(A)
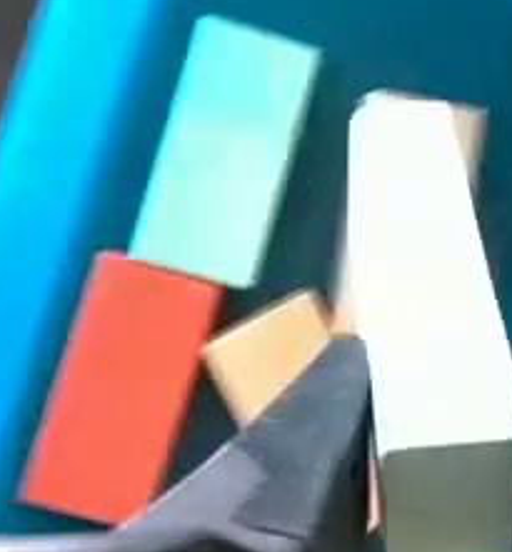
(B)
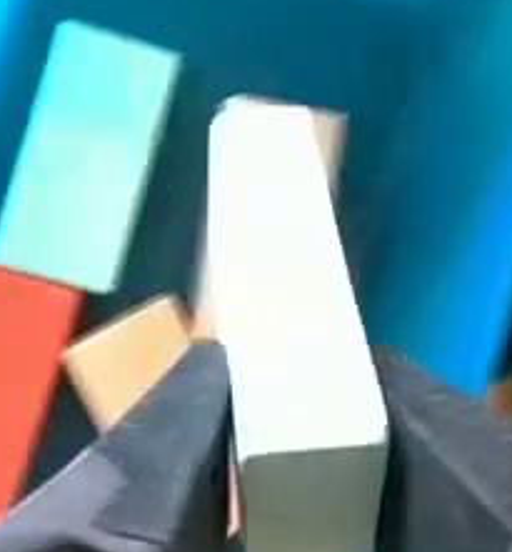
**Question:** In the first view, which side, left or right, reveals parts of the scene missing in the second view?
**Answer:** left

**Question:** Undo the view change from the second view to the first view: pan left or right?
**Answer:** right

